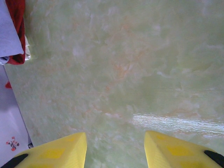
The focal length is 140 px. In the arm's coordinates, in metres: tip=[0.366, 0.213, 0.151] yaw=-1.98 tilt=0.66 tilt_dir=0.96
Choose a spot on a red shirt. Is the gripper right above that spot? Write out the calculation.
Red shirt: pixel (17, 10)
Going straight down, the gripper lands at: (171, 85)
Gap right in the image: about -0.377 m
Gap up in the image: about 0.144 m
Image right, in the arm's axes = (cos(yaw), sin(yaw)) = (cos(-1.98), sin(-1.98)) = (-0.398, -0.917)
Image up, in the arm's axes = (-sin(yaw), cos(yaw)) = (0.917, -0.398)
Move = gap right * image right + gap up * image up = -0.377 * (-0.398, -0.917) + 0.144 * (0.917, -0.398) = (0.282, 0.288) m
Goal = tip + move = (0.366, 0.213) + (0.282, 0.288) = (0.648, 0.501) m
Length of the move = sqrt(0.282^2 + 0.288^2) = 0.403 m
Lined up (within 0.02 m)? 0.403 >= 0.02, so no
